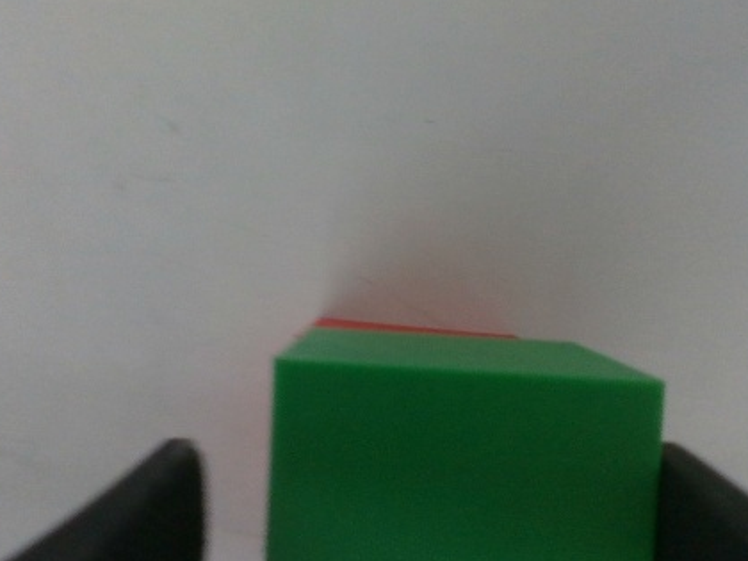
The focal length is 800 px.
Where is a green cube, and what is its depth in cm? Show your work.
Pixel: (469, 446)
Opposite edges: (270, 466), (656, 483)
Size in pixels = √((656 - 270)² + (483 - 466)²) = 386 px
True size ≈ 5.4 cm
Depth = focal length · true size / size in pixels = 800 · 5.4 / 386 = 11.2 cm
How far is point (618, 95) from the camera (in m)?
0.203
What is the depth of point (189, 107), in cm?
20.3
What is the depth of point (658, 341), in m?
0.205
